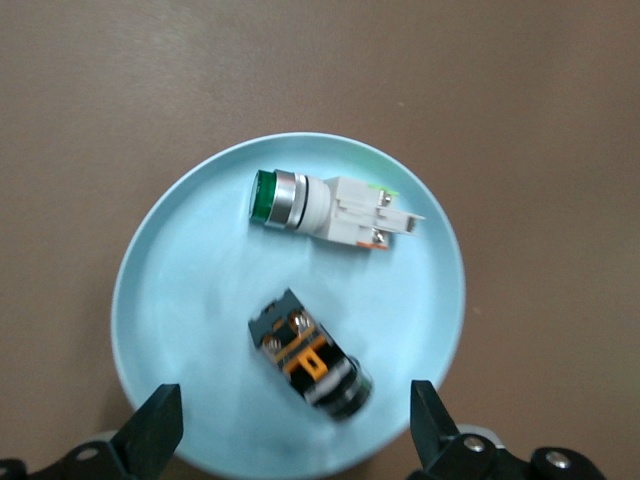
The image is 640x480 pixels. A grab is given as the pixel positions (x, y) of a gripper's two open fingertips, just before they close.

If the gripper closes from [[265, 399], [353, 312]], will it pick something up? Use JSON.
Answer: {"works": true}

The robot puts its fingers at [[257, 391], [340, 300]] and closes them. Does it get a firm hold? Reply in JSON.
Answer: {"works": true}

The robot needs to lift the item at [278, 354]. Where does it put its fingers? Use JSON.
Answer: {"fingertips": [[271, 388], [344, 320]]}

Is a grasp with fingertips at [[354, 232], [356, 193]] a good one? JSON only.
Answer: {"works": false, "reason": "too_narrow"}

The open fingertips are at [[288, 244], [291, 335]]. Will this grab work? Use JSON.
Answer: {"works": false, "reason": "misses"}

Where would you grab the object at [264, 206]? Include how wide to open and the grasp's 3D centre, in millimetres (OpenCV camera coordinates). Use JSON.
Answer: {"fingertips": [[321, 259], [340, 157]], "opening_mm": 53, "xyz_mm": [4, -18, 200]}

